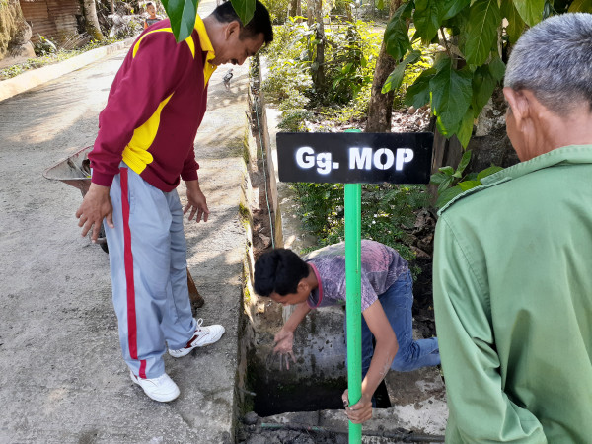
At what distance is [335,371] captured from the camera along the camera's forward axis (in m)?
3.08

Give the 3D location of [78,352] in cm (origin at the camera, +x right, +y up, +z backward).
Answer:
(-125, -75, -271)

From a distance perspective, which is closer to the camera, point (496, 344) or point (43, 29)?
point (496, 344)

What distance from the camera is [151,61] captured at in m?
1.84

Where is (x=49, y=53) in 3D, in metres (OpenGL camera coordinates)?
(-7.32, 5.00, -14.05)

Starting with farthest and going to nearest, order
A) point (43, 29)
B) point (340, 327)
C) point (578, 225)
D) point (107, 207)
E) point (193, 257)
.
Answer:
point (43, 29), point (193, 257), point (340, 327), point (107, 207), point (578, 225)

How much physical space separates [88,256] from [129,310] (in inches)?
68.8

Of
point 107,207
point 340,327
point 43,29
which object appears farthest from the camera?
point 43,29

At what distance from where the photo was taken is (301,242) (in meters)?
3.71

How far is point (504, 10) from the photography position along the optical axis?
196 centimetres

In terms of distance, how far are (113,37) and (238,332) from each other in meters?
17.7

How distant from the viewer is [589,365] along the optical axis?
1.06 m

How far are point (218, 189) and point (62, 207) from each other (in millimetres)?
1490

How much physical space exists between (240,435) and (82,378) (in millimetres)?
906

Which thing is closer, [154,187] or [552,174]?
[552,174]

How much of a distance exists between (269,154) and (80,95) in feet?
18.4

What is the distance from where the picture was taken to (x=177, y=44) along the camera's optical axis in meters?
1.85

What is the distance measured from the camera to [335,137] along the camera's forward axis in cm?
151

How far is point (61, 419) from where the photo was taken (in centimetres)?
229

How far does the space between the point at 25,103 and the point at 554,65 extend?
9619 millimetres

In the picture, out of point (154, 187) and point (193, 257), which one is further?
point (193, 257)

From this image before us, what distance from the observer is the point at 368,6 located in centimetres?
2147

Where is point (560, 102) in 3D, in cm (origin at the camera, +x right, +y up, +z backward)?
(56, 26, -101)
